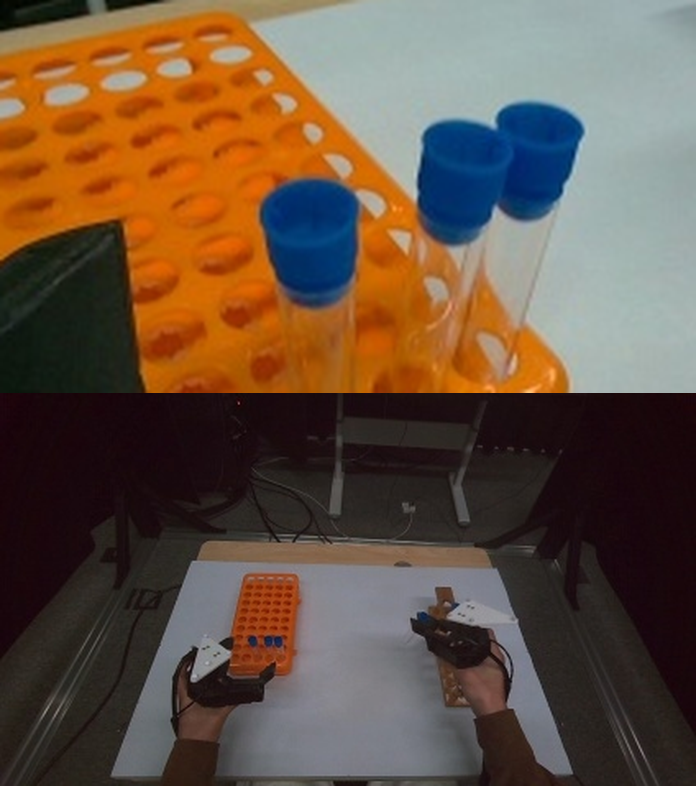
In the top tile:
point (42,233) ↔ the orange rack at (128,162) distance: 3.9 centimetres
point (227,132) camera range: 24.8 centimetres
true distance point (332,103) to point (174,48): 8.4 centimetres
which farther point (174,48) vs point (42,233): point (174,48)
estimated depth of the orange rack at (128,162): 23.4 centimetres
